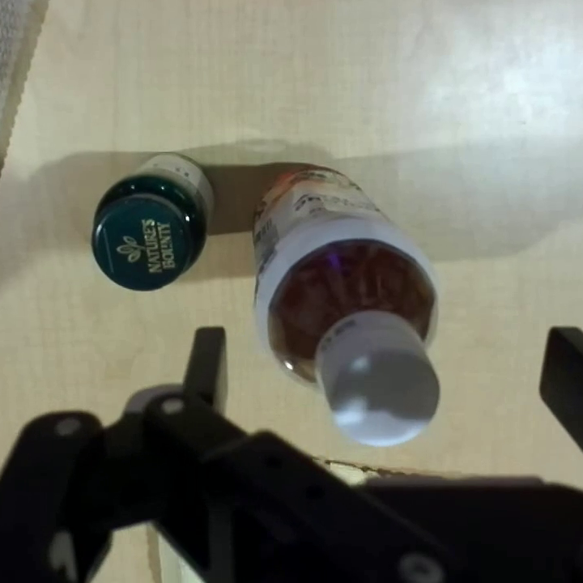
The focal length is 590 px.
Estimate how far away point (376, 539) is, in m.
0.074
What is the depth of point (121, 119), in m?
0.326
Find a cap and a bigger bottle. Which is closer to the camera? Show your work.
Cap: at (376, 375), depth ≈ 15.6 cm
Bigger bottle: at (343, 270), depth ≈ 19.2 cm
Compare the depths: 15.6 < 19.2
Closer to the camera: cap
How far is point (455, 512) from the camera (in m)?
0.090
